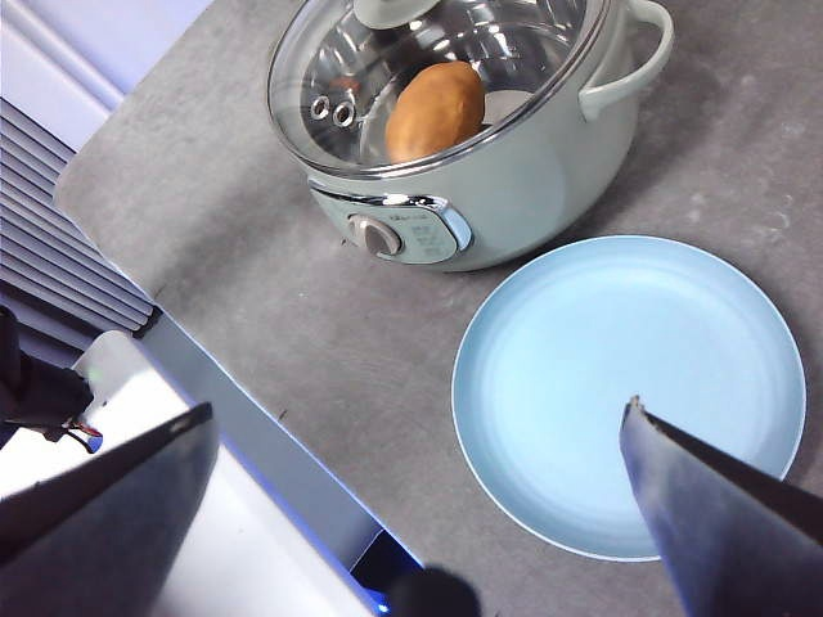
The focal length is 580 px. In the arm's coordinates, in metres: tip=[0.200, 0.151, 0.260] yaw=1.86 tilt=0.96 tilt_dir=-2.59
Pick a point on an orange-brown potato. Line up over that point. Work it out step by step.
Orange-brown potato: pixel (436, 112)
Where the gripper would land: (567, 564)
Gap right in the image ≈ -0.039 m
Gap up in the image ≈ 0.270 m
Image right, in the arm's axes = (cos(yaw), sin(yaw)) = (cos(1.86), sin(1.86)) = (-0.285, 0.958)
Image up, in the arm's axes = (-sin(yaw), cos(yaw)) = (-0.958, -0.285)
Move = gap right * image right + gap up * image up = -0.039 * (-0.285, 0.958) + 0.270 * (-0.958, -0.285) = (-0.248, -0.114) m
New position = tip + move = (0.200, 0.151) + (-0.248, -0.114) = (-0.048, 0.037) m
Length of the move = sqrt((-0.248)^2 + (-0.114)^2) = 0.273 m
Lined up before the move (within 0.02 m)? 0.273 >= 0.02, so no
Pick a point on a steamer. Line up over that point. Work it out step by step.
Steamer: pixel (515, 169)
Where the gripper would land: (567, 564)
Gap right in the image ≈ 0.010 m (measured in the arm's xy plane; from this camera angle, the point appears left of the landing spot)
Gap up in the image ≈ 0.199 m
Image right, in the arm's axes = (cos(yaw), sin(yaw)) = (cos(1.86), sin(1.86)) = (-0.285, 0.958)
Image up, in the arm's axes = (-sin(yaw), cos(yaw)) = (-0.958, -0.285)
Move = gap right * image right + gap up * image up = 0.010 * (-0.285, 0.958) + 0.199 * (-0.958, -0.285) = (-0.193, -0.047) m
New position = tip + move = (0.200, 0.151) + (-0.193, -0.047) = (0.007, 0.104) m
Length of the move = sqrt((-0.193)^2 + (-0.047)^2) = 0.199 m
Lined up before the move (within 0.02 m)? 0.199 >= 0.02, so no
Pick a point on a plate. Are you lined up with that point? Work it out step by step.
Plate: pixel (617, 373)
Where the gripper would land: (567, 564)
Gap right in the image ≈ 0.047 m
Gap up in the image ≈ 0.108 m
Image right, in the arm's axes = (cos(yaw), sin(yaw)) = (cos(1.86), sin(1.86)) = (-0.285, 0.958)
Image up, in the arm's axes = (-sin(yaw), cos(yaw)) = (-0.958, -0.285)
Move = gap right * image right + gap up * image up = 0.047 * (-0.285, 0.958) + 0.108 * (-0.958, -0.285) = (-0.117, 0.014) m
New position = tip + move = (0.200, 0.151) + (-0.117, 0.014) = (0.083, 0.165) m
Length of the move = sqrt((-0.117)^2 + 0.014^2) = 0.118 m
Lined up (within 0.02 m)? 0.118 >= 0.02, so no
